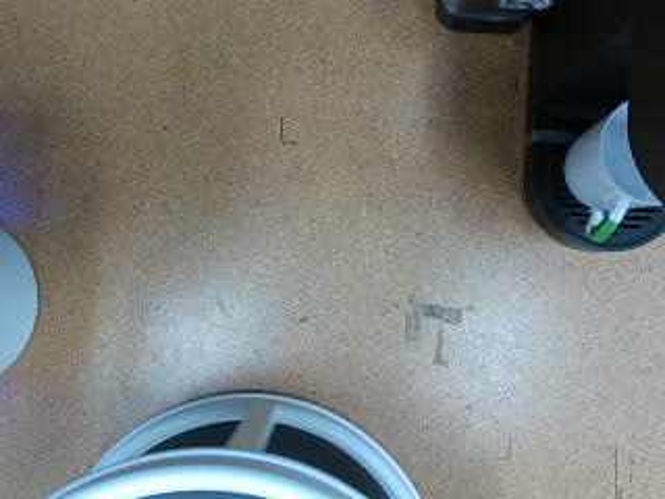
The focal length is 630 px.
Input: Tell me the distance from the viewpoint to the point at [123, 468].
a. 33.6 cm
b. 16.4 cm
Output: a.
Input: Depth to the point at [77, 223], please.
a. 90.2 cm
b. 30.1 cm
c. 52.1 cm
d. 17.4 cm
Output: c.
Input: Can you estimate how far the point at [528, 69] is from the point at [391, 208]?
a. 53.4 cm
b. 97.8 cm
c. 29.1 cm
d. 15.9 cm
Output: d.
Input: Please give distance of the point at [123, 468] from the point at [77, 223].
a. 6.1 cm
b. 25.0 cm
c. 15.7 cm
d. 9.8 cm
Output: b.
